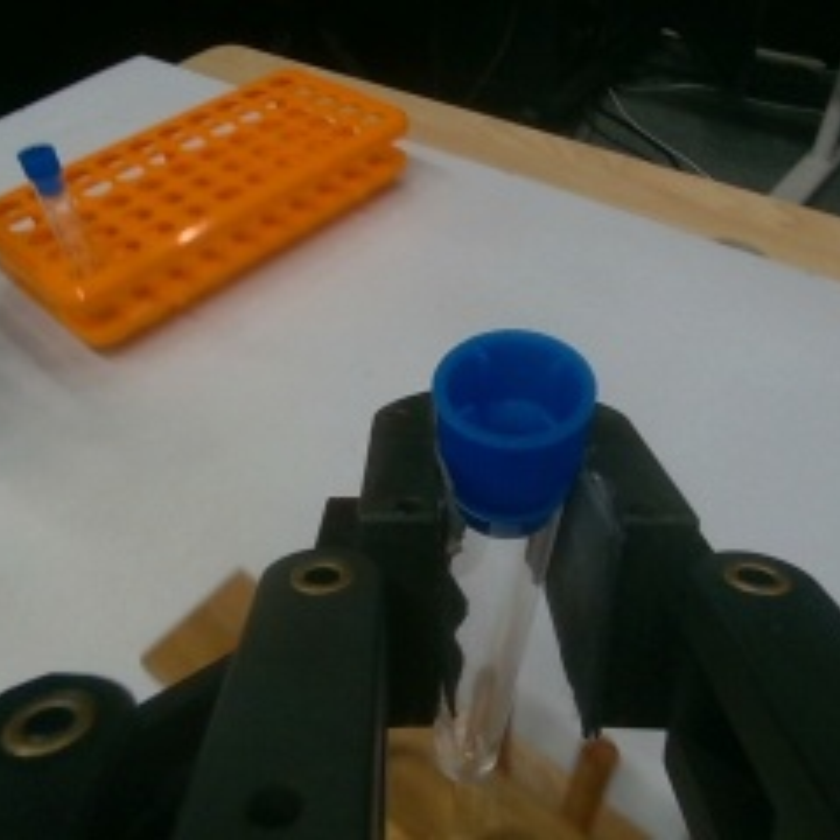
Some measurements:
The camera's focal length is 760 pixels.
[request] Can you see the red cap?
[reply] No.
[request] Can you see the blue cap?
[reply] Yes.
